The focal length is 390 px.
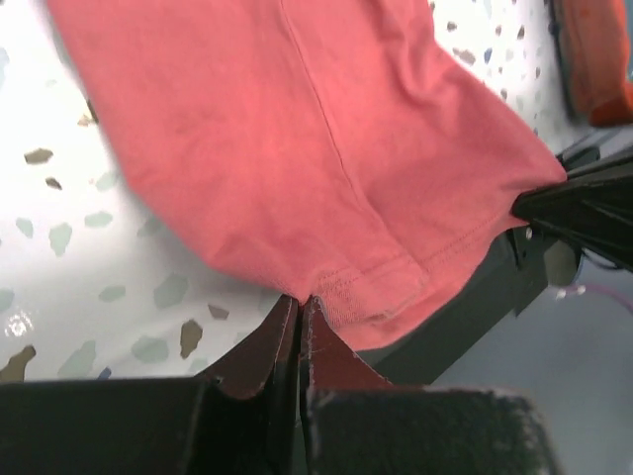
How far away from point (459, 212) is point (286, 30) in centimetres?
14.7

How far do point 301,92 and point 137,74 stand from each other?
0.088 metres

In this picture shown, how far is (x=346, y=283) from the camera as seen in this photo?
0.201m

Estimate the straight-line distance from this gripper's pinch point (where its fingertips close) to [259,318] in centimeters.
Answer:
8.8

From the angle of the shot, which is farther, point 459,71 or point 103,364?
point 459,71

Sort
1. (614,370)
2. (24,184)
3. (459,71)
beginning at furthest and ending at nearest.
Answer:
1. (614,370)
2. (459,71)
3. (24,184)

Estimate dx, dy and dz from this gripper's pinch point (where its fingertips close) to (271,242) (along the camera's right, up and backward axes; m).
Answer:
(-0.019, 0.023, -0.058)

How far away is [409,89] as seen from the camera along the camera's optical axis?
259 millimetres

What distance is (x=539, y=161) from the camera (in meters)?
0.227

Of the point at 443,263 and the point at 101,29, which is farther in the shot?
the point at 443,263

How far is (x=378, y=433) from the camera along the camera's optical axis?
31mm

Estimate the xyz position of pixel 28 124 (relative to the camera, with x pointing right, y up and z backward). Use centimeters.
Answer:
(-12.5, 5.0, -16.2)

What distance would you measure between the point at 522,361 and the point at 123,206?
387mm

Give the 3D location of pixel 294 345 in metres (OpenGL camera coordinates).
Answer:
(-0.007, -0.026, -0.096)

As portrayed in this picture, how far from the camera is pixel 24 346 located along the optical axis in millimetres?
166

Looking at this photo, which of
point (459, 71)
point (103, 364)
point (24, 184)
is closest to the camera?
point (24, 184)

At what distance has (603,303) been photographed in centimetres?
48.8

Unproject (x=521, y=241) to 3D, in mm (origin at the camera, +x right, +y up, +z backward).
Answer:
(189, -1, -365)

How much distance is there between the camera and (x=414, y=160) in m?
0.253

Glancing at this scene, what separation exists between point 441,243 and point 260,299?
0.371 feet

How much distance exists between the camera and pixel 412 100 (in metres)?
0.261

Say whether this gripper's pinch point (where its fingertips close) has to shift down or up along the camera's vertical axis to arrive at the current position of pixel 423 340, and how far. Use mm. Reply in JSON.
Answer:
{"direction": "down", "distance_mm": 54}

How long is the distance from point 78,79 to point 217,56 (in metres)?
0.067

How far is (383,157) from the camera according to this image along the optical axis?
25.4 centimetres

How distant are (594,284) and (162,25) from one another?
0.529 m

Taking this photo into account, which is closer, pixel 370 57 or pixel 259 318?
pixel 259 318

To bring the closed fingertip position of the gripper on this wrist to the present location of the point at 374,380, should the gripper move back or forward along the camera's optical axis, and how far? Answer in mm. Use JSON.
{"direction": "back", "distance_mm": 73}
